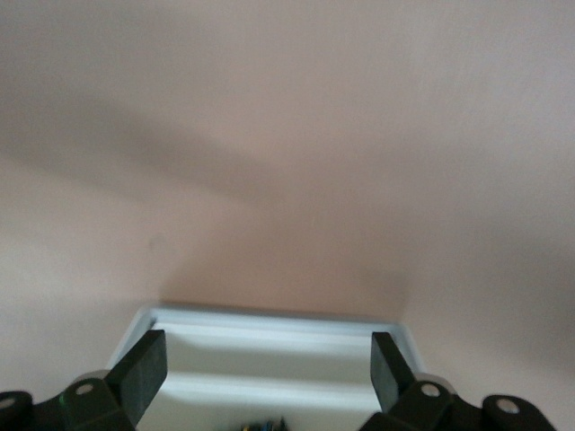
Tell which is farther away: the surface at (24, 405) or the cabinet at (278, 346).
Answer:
Ranking the surface at (24, 405) and the cabinet at (278, 346) by depth, the farther comes out as the cabinet at (278, 346).
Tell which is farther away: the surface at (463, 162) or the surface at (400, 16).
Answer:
Ranking the surface at (463, 162) and the surface at (400, 16) by depth, the farther comes out as the surface at (463, 162).
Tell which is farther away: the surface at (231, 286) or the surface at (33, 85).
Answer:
Ranking the surface at (231, 286) and the surface at (33, 85) by depth, the farther comes out as the surface at (231, 286).
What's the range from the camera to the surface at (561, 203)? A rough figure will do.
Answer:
Along the camera's viewing axis, the surface at (561, 203) is 313 mm out.
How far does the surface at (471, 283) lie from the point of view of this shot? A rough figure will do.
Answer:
The image puts the surface at (471, 283) at a depth of 357 mm.
